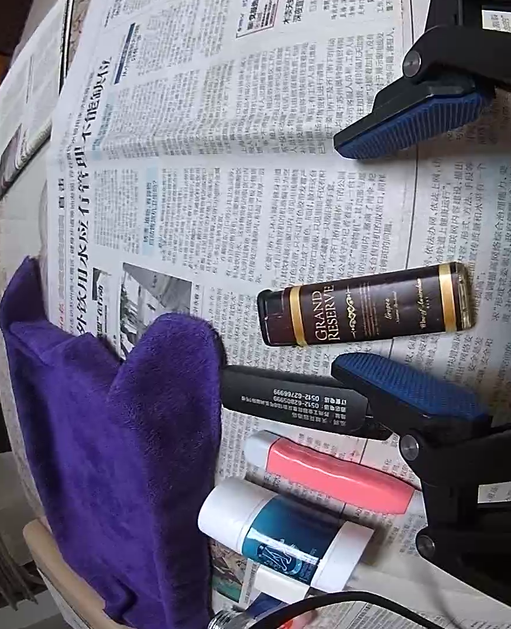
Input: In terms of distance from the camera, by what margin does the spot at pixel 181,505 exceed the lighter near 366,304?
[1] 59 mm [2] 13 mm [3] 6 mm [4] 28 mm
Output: 1
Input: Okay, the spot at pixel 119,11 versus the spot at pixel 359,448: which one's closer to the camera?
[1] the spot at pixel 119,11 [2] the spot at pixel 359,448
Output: 2
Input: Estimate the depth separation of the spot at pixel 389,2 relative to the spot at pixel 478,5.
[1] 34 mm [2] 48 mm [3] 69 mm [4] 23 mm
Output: 2
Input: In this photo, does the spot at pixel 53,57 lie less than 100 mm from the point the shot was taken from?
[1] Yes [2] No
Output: 2
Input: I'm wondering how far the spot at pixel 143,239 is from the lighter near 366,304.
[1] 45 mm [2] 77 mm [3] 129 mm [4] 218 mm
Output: 3
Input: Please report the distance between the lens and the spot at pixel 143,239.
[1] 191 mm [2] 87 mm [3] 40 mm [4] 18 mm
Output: 1
